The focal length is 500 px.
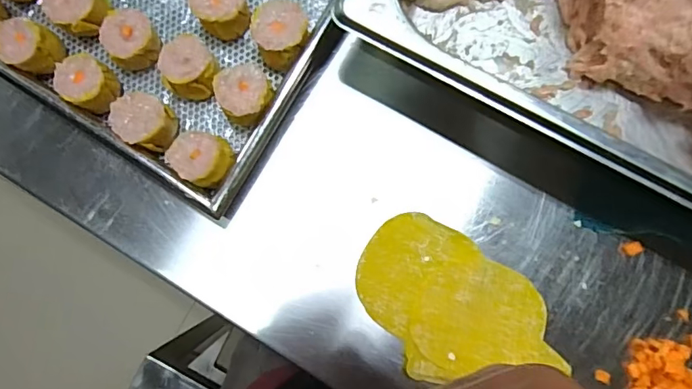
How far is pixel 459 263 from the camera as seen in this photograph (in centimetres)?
33.0

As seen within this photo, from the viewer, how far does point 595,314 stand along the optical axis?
0.334 metres

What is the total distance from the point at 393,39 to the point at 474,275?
15.5 cm

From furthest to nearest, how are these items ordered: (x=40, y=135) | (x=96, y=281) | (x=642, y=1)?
(x=96, y=281) > (x=40, y=135) > (x=642, y=1)

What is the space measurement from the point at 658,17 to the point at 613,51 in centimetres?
2.6

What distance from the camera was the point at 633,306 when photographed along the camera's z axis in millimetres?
336

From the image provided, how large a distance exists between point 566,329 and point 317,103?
0.344 metres

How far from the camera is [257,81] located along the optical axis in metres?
0.306

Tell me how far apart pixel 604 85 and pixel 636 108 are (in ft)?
0.078

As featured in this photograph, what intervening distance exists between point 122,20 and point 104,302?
2.079m

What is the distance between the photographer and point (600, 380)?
1.078 ft

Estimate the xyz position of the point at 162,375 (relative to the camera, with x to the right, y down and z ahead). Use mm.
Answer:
(-201, 198, 524)

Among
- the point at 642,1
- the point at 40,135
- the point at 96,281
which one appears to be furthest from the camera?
the point at 96,281

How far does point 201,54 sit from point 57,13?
107 mm

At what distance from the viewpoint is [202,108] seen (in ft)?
1.112

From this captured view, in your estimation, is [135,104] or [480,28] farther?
[480,28]

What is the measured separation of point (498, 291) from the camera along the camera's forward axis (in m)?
0.330

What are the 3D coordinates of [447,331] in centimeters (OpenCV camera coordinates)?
(6.2, 8.6, 32.6)

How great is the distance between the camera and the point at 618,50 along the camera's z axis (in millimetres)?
312

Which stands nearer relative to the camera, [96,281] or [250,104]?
[250,104]

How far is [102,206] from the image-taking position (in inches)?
12.96

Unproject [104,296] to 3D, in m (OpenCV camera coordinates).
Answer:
(-1.054, 0.446, 2.046)
